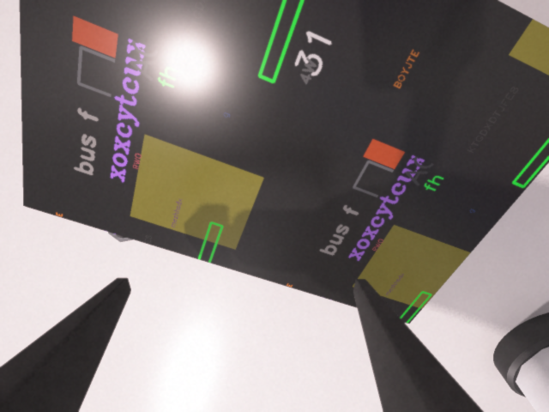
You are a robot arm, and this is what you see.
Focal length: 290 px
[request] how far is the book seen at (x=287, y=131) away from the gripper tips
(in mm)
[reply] Roughly 72 millimeters.
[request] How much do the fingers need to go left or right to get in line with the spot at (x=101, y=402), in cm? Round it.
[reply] That's 16 centimeters to the left.
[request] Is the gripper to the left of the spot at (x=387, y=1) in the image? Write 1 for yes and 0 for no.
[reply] 1
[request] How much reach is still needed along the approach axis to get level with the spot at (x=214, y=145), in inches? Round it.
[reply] 2 inches forward.
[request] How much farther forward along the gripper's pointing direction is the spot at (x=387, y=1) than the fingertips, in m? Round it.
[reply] Around 0.04 meters to go.
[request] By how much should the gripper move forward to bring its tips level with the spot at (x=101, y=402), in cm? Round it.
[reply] 8 centimeters from the fingertips.
